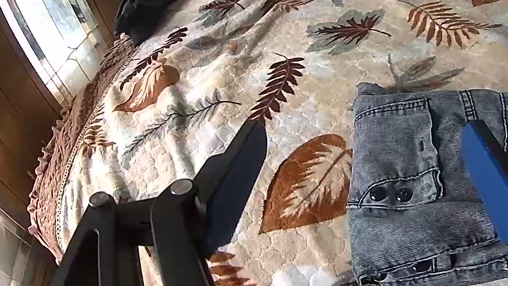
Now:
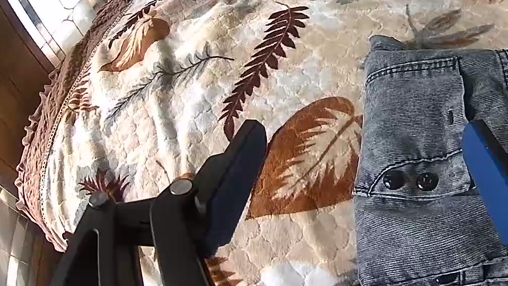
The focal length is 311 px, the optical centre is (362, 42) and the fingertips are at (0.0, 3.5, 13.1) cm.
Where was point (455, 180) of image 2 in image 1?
[425, 192]
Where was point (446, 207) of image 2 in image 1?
[418, 212]
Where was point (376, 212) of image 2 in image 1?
[365, 218]
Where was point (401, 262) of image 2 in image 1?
[384, 253]
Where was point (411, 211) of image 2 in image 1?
[391, 216]
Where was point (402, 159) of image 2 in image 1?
[384, 178]
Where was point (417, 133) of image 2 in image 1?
[395, 158]
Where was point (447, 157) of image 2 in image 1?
[419, 176]
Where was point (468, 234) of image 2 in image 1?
[434, 229]
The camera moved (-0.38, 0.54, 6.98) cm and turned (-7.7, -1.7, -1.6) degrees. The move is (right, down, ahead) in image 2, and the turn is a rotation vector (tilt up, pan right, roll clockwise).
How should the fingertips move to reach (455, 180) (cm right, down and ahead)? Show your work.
In image 1: (425, 192)
Lens distortion: too large to triangulate
Depth by eye ≈ 18.8 cm
Right of the camera ≈ 6.2 cm
Down from the camera ≈ 9.2 cm
From the fingertips = (right, down, depth) - fingertips = (6.2, 9.2, 18.8) - (0.0, 3.5, 13.1) = (6.2, 5.7, 5.7) cm
Between the fingers? no
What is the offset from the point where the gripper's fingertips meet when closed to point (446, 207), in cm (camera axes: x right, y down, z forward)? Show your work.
In image 1: (418, 212)
Lens distortion: too large to triangulate
Depth by eye ≈ 16.9 cm
Right of the camera ≈ 5.2 cm
Down from the camera ≈ 10.2 cm
From the fingertips = (right, down, depth) - fingertips = (5.2, 10.2, 16.9) - (0.0, 3.5, 13.1) = (5.2, 6.7, 3.8) cm
Between the fingers? no
